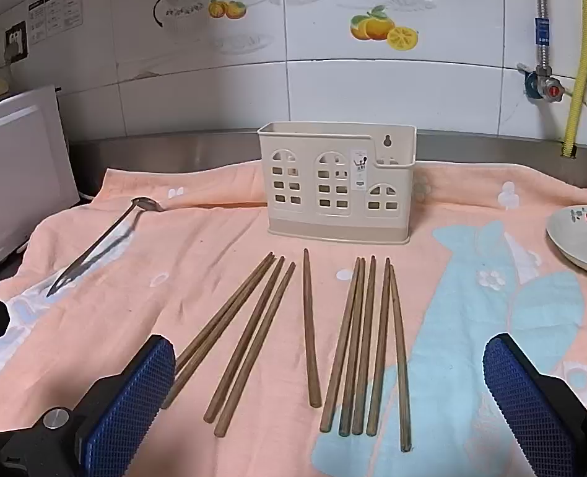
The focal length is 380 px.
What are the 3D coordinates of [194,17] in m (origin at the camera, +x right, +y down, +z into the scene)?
(-0.168, -0.354, 0.530)

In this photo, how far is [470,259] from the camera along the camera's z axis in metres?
0.431

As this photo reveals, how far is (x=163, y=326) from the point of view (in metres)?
0.368

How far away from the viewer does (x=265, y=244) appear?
19.60 inches

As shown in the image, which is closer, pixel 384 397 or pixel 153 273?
pixel 384 397

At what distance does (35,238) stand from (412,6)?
0.658 meters

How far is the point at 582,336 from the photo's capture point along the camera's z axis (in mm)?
285

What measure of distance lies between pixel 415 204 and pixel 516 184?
0.538ft

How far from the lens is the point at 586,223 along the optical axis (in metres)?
0.442

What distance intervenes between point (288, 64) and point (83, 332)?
0.462m

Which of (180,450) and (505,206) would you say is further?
(505,206)

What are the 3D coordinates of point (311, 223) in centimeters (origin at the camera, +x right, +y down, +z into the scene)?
(2.4, -1.9, 49.5)

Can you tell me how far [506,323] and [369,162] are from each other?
235mm

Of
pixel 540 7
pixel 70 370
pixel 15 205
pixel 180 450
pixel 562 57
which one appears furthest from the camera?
pixel 15 205

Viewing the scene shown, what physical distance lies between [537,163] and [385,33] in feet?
0.996

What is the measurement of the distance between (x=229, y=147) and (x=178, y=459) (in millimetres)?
477

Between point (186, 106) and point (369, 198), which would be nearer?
point (369, 198)

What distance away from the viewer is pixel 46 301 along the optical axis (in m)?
0.417

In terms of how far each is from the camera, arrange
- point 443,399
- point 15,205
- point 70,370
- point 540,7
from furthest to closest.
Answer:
point 15,205 > point 540,7 > point 70,370 > point 443,399

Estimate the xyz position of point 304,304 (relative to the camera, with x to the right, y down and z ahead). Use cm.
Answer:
(1.1, 6.7, 38.3)

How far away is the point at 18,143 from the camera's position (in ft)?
1.641

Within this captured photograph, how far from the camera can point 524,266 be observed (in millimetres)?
404

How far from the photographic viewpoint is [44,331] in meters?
0.360
